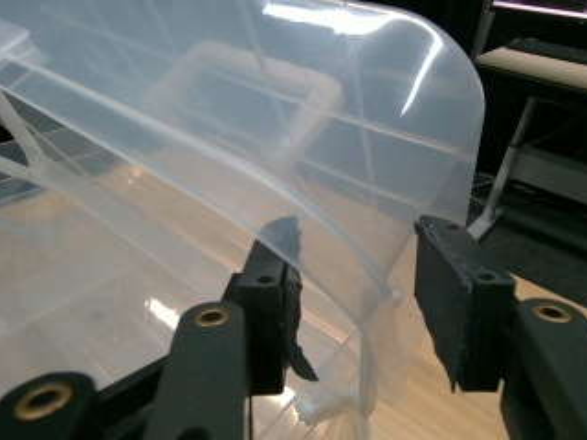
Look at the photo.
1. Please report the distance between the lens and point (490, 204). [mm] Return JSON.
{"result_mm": 1657}
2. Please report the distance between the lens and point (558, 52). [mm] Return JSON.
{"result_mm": 1167}
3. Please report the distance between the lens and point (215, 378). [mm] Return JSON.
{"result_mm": 57}
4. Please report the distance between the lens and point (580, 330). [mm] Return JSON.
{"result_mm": 60}
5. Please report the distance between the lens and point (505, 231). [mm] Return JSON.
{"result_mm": 1673}
